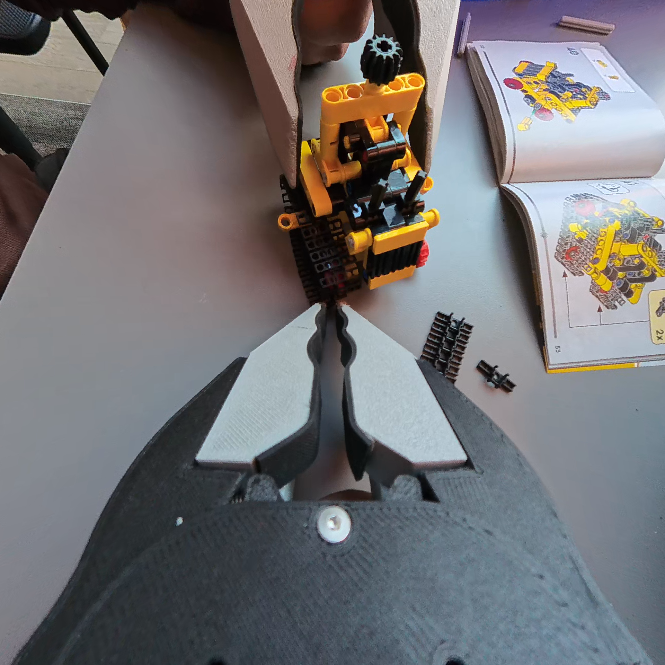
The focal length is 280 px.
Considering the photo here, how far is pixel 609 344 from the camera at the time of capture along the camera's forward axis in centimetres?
15.0

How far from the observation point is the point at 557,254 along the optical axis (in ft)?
0.496

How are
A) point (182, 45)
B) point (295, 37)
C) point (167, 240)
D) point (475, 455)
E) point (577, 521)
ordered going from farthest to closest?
point (182, 45)
point (167, 240)
point (577, 521)
point (295, 37)
point (475, 455)

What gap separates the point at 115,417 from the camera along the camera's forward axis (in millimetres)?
140

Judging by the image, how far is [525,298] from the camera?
0.160 meters

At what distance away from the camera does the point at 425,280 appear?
0.162m

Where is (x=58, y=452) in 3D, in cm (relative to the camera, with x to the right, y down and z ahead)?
(-13.3, 5.8, 13.5)

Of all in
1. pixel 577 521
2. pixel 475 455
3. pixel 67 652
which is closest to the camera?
pixel 67 652

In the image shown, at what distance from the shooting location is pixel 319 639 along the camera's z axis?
0.038m

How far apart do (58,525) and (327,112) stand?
0.691 feet

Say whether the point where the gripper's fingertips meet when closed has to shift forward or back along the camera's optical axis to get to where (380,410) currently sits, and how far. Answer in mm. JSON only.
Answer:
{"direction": "back", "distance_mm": 76}

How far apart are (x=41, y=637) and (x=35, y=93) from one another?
6.096 ft

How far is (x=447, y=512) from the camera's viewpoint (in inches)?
2.03

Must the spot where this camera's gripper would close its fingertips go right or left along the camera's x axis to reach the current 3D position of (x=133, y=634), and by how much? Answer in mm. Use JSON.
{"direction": "left", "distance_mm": 27}

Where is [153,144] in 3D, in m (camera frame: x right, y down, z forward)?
(-0.116, -0.121, 0.180)

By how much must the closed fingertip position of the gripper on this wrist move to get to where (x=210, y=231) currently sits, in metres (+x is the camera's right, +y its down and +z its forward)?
(-0.073, -0.046, 0.013)

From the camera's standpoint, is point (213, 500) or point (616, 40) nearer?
point (213, 500)

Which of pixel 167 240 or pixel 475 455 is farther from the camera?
pixel 167 240

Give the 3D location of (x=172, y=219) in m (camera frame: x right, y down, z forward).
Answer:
(-0.096, -0.068, 0.168)

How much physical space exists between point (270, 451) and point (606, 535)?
6.76 inches

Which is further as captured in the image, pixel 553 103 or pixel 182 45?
pixel 182 45

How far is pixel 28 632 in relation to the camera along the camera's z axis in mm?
117

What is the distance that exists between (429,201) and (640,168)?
0.136 metres

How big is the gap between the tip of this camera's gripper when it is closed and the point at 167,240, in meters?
0.105

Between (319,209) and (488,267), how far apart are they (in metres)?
0.106

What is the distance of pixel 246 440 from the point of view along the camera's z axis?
0.226 ft

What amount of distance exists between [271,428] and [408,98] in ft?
0.413
